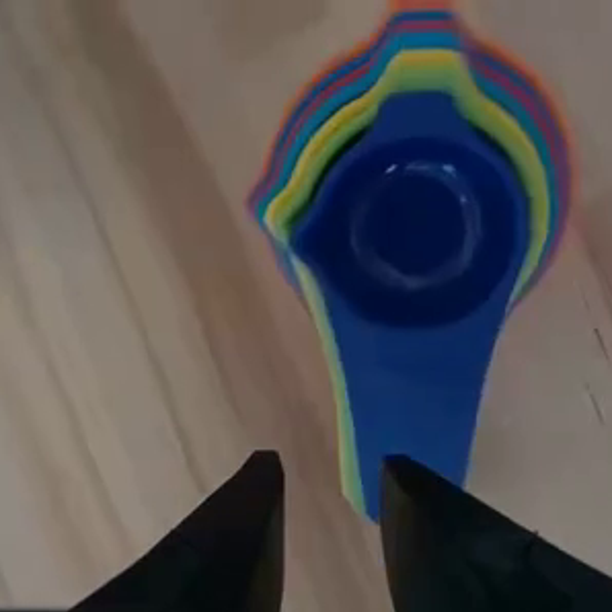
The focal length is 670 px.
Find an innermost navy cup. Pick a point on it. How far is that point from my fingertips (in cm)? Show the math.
Where the fingertips would meet: pixel (345, 492), depth ≈ 11.0 cm
Innermost navy cup: pixel (409, 235), depth ≈ 16.8 cm
Ahead = object depth - fingertip depth = 16.8 - 11.0 = 5.8 cm
Right of the fingertips ≈ 2.2 cm
Down from the fingertips ≈ -5.5 cm
Total distance = √(ahead² + right² + down²) = √(5.8² + 2.2² + (-5.5)²) = 8.3 cm
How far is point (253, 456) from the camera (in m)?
0.105
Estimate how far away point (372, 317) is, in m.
0.172
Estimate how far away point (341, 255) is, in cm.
17.1
